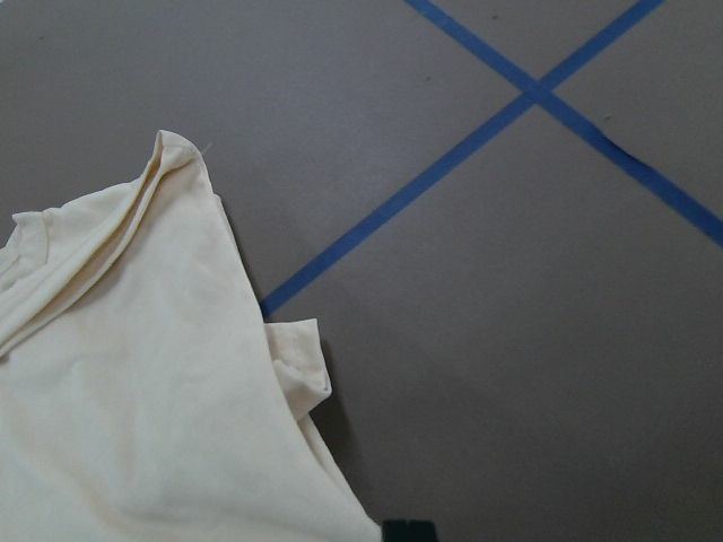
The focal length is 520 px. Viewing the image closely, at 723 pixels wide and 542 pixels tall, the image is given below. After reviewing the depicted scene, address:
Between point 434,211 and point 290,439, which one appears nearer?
point 290,439

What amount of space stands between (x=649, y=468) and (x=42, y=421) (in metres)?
0.284

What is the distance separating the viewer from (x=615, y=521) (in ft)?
0.664

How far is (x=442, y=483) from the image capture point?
0.730 ft

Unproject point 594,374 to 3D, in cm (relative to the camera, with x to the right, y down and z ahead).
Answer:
(9.9, 4.5, 22.4)

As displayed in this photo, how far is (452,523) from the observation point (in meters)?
0.216

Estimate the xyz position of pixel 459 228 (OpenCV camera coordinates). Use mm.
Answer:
(49, -21, 264)

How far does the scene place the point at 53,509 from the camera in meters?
0.242

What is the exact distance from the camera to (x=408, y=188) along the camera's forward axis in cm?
28.0

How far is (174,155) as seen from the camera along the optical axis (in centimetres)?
31.7

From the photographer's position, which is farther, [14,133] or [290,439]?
[14,133]

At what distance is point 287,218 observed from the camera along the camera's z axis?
0.960ft

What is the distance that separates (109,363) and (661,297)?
0.882ft

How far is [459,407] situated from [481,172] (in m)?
0.121

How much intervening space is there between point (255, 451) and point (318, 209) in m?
0.132

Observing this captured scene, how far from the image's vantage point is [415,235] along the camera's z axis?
269 millimetres

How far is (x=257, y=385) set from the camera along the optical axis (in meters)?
0.234

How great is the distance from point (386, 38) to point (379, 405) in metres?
0.222

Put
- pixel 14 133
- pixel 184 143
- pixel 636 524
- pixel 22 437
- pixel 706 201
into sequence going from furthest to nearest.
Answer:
pixel 14 133 → pixel 184 143 → pixel 22 437 → pixel 706 201 → pixel 636 524

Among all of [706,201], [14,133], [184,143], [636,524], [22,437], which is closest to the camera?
[636,524]

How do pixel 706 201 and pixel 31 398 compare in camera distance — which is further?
pixel 31 398

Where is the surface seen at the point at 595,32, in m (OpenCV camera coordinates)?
(0.129, -0.131, 0.288)

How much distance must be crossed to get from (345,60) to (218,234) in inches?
5.35
